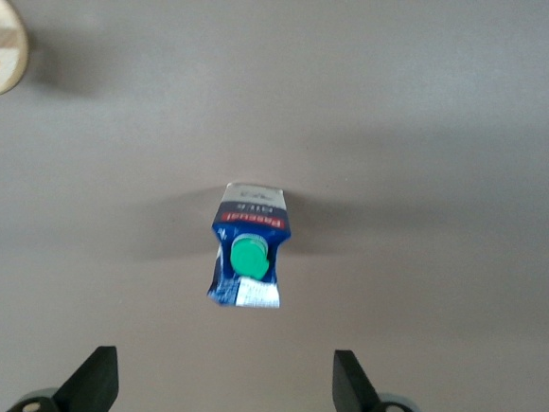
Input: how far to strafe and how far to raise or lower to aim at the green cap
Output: right by 1.0 cm / up by 2.7 cm
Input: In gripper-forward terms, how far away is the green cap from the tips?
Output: 15.2 cm
